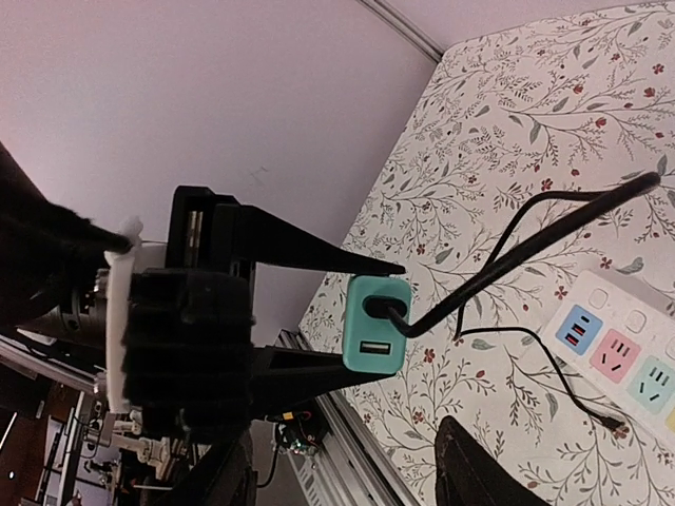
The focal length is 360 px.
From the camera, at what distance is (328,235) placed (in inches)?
30.35

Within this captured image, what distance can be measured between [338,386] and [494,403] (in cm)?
25.1

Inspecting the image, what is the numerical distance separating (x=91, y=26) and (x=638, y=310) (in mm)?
876

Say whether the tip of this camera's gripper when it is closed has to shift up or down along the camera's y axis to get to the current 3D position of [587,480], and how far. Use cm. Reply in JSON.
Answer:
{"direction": "down", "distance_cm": 13.5}

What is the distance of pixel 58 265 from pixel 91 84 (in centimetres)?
59.6

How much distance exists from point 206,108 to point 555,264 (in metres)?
0.616

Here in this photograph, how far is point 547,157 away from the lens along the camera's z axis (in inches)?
14.89

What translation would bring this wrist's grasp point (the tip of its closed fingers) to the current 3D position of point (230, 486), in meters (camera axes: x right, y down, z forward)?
(-0.027, 0.004, -0.022)

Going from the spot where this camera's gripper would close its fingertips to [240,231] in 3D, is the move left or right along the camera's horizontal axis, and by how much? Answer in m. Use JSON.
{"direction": "left", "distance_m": 0.038}

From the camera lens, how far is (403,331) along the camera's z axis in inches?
5.35

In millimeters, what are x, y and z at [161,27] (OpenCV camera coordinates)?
(-332, -417, 527)

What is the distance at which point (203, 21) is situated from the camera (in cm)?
55.3

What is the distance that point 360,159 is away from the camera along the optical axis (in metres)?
0.752

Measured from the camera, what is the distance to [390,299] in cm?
14.3

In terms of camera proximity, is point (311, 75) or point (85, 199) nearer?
point (85, 199)

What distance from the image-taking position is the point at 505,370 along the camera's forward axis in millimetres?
324

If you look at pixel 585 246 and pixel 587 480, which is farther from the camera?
pixel 585 246

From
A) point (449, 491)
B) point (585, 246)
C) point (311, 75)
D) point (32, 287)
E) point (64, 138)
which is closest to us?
point (449, 491)

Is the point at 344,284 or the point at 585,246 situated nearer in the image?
the point at 585,246

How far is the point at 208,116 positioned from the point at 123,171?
19.0 cm

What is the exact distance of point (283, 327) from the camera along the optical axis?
2.607 ft

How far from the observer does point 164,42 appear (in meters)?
0.537

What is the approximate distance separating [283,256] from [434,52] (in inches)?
30.96

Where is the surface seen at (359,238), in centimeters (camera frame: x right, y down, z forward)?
(3.8, -2.3, 67.7)

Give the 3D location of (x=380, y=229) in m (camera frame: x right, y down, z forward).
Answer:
(0.073, -0.038, 0.635)

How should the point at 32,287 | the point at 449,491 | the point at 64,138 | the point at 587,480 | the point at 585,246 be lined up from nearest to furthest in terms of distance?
the point at 449,491 → the point at 32,287 → the point at 587,480 → the point at 585,246 → the point at 64,138

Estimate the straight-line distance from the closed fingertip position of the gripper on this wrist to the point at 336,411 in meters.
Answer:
0.464
